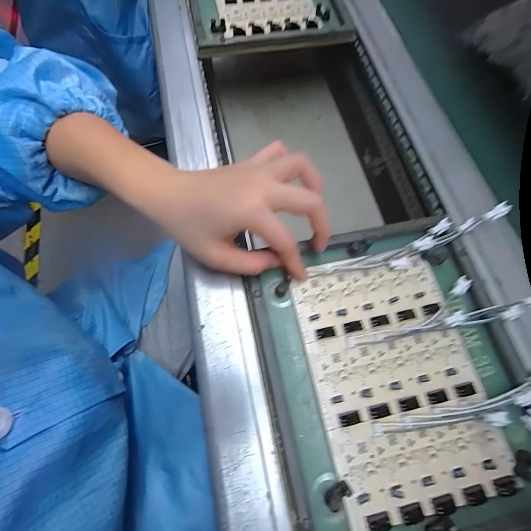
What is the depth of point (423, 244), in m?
0.25
